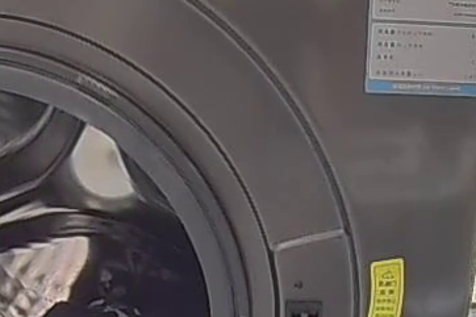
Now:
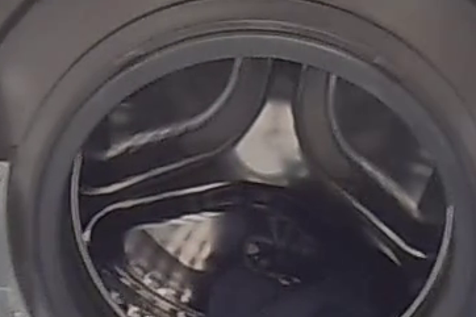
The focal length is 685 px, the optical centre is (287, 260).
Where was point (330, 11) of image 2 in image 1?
[28, 26]
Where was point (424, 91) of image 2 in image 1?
[144, 111]
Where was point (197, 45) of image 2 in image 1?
out of view
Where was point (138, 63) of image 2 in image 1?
out of view
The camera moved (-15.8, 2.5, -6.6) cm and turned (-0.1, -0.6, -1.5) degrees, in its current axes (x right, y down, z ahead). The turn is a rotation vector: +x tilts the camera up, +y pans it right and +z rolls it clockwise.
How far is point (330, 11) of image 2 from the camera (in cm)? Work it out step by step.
Match in image 1: (28, 26)
Lens distortion: too large to triangulate
Depth ~ 40.7 cm
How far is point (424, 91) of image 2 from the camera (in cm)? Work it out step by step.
Match in image 1: (144, 111)
Lens distortion: too large to triangulate
Depth ~ 42.5 cm
